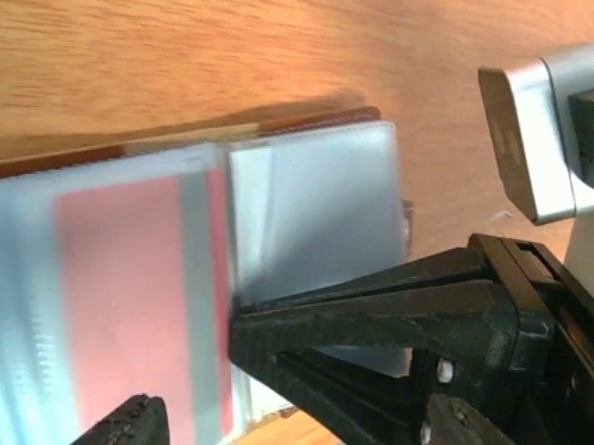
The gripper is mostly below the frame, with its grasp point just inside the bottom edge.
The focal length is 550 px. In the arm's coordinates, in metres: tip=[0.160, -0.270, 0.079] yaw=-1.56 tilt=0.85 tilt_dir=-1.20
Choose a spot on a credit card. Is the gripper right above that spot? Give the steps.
Credit card: pixel (132, 309)
Going straight down, the gripper lands at: (125, 340)
Gap right in the image ~ 0.002 m
Gap up in the image ~ 0.008 m
Image right, in the arm's axes = (cos(yaw), sin(yaw)) = (cos(-1.56), sin(-1.56)) = (0.011, -1.000)
Image up, in the arm's axes = (-sin(yaw), cos(yaw)) = (1.000, 0.011)
Move = gap right * image right + gap up * image up = 0.002 * (0.011, -1.000) + 0.008 * (1.000, 0.011) = (0.008, -0.002) m
Goal = tip + move = (0.160, -0.270) + (0.008, -0.002) = (0.168, -0.272) m
Distance to move = sqrt(0.008**2 + (-0.002)**2) = 0.008 m
Lined up (within 0.02 m)? 0.008 < 0.02, so yes
